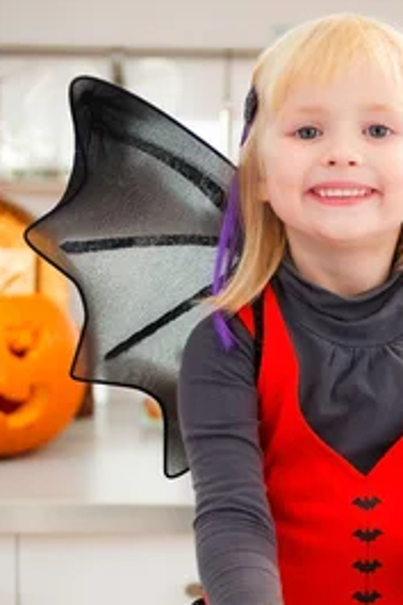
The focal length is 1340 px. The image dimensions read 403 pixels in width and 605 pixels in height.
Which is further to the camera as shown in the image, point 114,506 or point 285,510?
point 114,506

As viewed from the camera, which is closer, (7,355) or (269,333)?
(269,333)

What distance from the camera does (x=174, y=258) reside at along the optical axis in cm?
100

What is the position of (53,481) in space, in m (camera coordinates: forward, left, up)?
(1.65, 0.18, -0.22)

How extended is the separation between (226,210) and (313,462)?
19 centimetres

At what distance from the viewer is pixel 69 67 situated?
6.90ft

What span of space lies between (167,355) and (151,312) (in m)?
0.03

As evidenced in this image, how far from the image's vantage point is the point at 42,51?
2095mm

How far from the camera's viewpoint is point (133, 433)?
77.3 inches

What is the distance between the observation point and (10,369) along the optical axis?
5.60 ft

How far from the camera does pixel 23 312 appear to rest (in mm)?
1745

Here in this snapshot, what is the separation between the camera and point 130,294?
3.33 feet

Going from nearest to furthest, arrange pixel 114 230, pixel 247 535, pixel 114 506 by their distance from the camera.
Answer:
pixel 247 535
pixel 114 230
pixel 114 506

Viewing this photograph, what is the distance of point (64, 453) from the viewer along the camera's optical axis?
1.81 m

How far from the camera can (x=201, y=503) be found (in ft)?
2.72

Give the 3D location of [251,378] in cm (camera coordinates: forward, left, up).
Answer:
(88, -3, -5)

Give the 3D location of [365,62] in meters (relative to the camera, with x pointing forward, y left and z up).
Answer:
(0.81, -0.10, 0.15)

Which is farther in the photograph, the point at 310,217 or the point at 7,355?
the point at 7,355

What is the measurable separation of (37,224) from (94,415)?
3.69ft

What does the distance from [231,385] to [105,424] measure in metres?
1.18

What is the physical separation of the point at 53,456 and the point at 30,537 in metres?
0.24

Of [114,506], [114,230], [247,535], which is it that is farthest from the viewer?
[114,506]

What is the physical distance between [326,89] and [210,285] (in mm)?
236
